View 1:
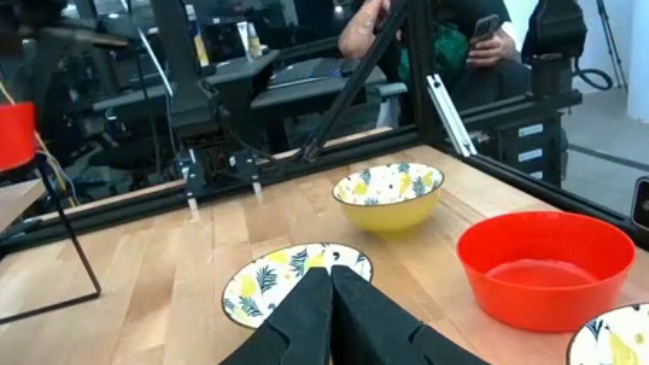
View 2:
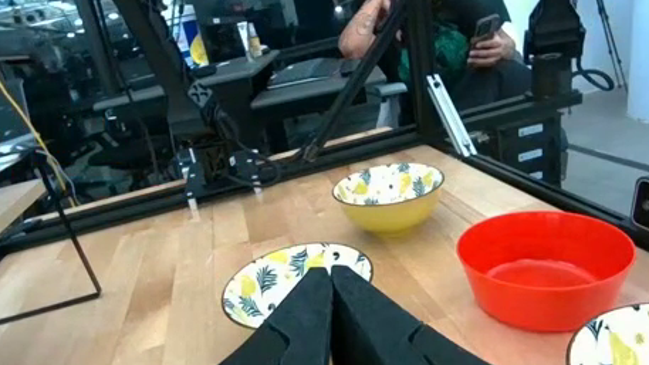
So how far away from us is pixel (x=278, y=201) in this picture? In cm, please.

68.8 cm

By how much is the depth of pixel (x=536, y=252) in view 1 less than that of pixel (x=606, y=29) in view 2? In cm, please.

326.8 cm

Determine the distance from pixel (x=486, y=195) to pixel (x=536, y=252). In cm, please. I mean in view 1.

17.4 cm

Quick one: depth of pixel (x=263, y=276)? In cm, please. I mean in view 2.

39.7 cm

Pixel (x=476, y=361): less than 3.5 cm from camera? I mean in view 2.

no

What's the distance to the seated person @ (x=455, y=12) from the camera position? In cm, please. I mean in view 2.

179.6 cm

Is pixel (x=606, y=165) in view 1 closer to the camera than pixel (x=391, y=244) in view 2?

no

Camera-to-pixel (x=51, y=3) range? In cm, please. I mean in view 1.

37.0 cm

